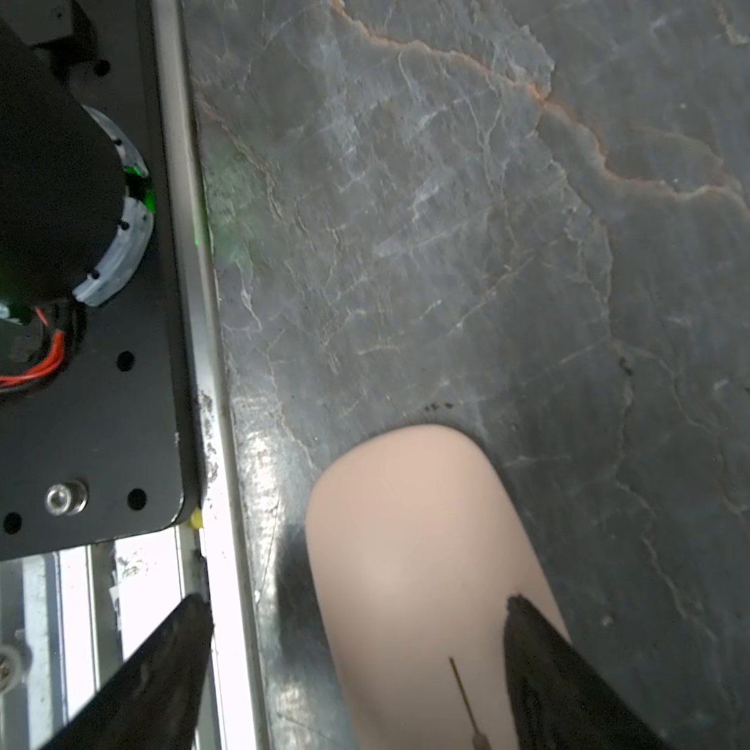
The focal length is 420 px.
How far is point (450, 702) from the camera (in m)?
0.098
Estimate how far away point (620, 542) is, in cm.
12.2
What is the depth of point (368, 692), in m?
0.103
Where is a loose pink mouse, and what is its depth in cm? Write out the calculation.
Position in the image: (419, 519)
Endpoints: (325, 628), (539, 565)
Size in pixels = √((539 − 325)² + (628 − 565)²) = 223 px
Physical size ≈ 5.7 cm
Depth = focal length × physical size / size in pixels = 420 × 5.7 / 223 = 10.7 cm
